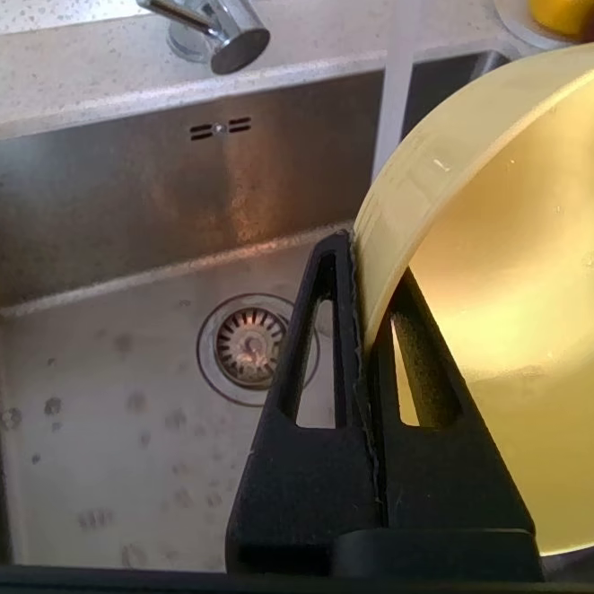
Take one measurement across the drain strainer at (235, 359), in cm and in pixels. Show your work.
Actual size ≈ 10.0 cm
Opposite edges: (225, 396), (254, 294)
Apparent size = √((254 - 225)² + (396 - 294)²) = 106 px
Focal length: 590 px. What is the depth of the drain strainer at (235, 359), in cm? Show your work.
Distance from the camera = focal length × actual size / apparent size = 590 × 10.0 / 106 = 55.7 cm
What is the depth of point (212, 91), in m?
0.415
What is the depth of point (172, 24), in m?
0.416
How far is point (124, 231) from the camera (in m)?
0.501
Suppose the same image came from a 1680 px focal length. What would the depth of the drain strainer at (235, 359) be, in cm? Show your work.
Distance from the camera = focal length × actual size / apparent size = 1680 × 10.0 / 106 = 158.5 cm
